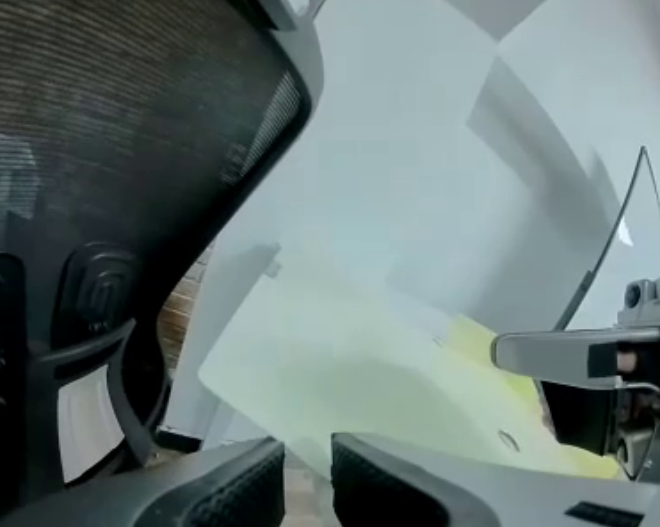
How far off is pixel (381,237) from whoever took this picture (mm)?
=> 631 millimetres
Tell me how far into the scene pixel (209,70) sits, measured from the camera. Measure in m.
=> 0.18 metres
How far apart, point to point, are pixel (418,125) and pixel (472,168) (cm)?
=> 36 centimetres
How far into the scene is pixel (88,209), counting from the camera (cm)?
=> 19 centimetres
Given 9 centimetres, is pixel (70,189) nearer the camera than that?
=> no
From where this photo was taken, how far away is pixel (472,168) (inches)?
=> 32 inches
